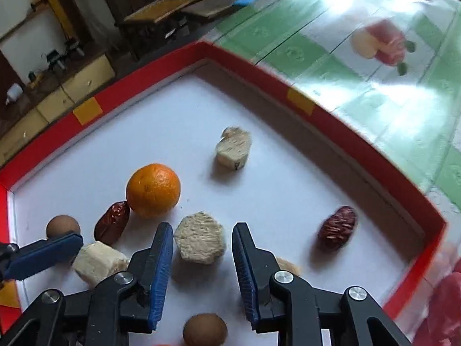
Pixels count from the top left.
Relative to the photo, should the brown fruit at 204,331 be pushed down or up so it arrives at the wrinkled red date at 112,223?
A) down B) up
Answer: B
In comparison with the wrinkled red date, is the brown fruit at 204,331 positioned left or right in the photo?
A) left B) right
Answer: B
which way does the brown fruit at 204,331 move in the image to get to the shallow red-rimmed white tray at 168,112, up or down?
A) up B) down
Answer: A
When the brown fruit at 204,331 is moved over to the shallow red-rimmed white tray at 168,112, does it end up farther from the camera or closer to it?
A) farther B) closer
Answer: A
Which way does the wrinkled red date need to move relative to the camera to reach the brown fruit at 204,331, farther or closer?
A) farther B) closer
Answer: B
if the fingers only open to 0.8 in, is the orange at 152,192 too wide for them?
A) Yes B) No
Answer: A
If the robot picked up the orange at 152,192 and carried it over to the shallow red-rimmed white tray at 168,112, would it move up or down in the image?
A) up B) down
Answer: A
